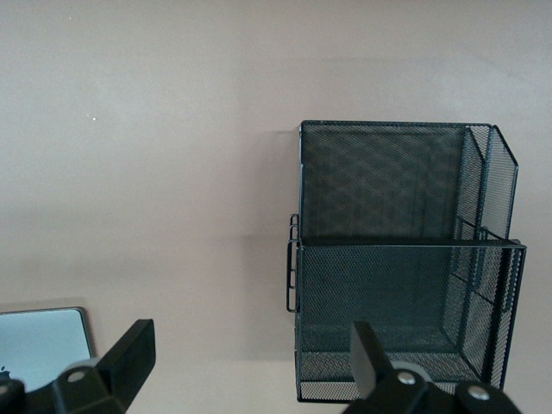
(1) In this photo, does the spot at (433, 340) lie less than 0.27 m from the point the shot was taken from? Format: JSON
Solution: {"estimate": false}
(2) Depth of the spot at (40, 158) from the viewer? [m] Format: JSON
Solution: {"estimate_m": 0.492}
(3) I'd like the distance from the camera to the spot at (126, 371). [m] Format: JSON
Solution: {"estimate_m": 0.122}
(4) distance from camera to the spot at (527, 65)? [m] Format: JSON
Solution: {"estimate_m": 0.462}
(5) Report the depth value at the spot at (325, 136). [m] Format: JSON
Solution: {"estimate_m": 0.482}
(6) In terms of distance to the camera, which is greater: the spot at (125, 254) or the spot at (507, 261)? Format: JSON
Solution: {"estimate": "spot at (125, 254)"}
(7) how far is the spot at (40, 158) from the spot at (325, 136) in real life
[m] Format: JSON
Solution: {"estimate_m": 0.424}
(8) The spot at (126, 371) is how far from the spot at (125, 254)? [m] Format: JSON
Solution: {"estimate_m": 0.440}
